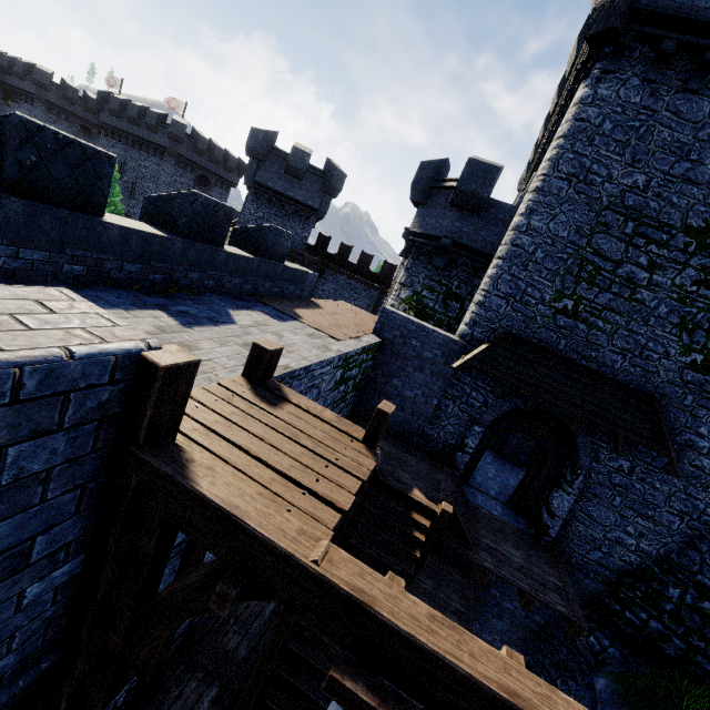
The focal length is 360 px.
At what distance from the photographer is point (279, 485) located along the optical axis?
2842 mm

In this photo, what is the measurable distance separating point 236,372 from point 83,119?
2343 inches

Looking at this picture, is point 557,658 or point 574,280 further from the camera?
point 557,658

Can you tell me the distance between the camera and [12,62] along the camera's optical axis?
133 ft

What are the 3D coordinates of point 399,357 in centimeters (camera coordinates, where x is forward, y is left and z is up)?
(1204, -152, -9)

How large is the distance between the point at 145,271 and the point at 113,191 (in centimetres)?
2356

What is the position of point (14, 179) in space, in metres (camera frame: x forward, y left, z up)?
(4.59, 4.40, 2.28)

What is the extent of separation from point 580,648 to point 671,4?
17476 mm

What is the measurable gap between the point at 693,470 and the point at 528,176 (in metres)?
17.2

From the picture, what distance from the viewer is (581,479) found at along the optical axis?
422 inches

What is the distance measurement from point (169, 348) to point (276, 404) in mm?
1880

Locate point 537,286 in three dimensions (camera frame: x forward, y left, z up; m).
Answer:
(10.63, -5.47, 2.04)

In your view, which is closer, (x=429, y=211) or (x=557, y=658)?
(x=557, y=658)

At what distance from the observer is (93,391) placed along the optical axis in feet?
6.52

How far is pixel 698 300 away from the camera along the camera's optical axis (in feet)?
31.2

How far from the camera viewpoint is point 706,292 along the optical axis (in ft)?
31.0

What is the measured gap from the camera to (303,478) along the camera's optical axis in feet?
9.98

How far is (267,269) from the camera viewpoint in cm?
1026

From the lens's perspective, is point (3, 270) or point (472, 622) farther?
point (472, 622)

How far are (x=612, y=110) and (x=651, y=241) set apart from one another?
368 cm

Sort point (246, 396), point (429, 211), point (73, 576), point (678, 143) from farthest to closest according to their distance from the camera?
point (429, 211)
point (678, 143)
point (246, 396)
point (73, 576)

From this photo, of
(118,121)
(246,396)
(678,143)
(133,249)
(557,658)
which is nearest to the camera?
(246,396)

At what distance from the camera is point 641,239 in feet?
31.9
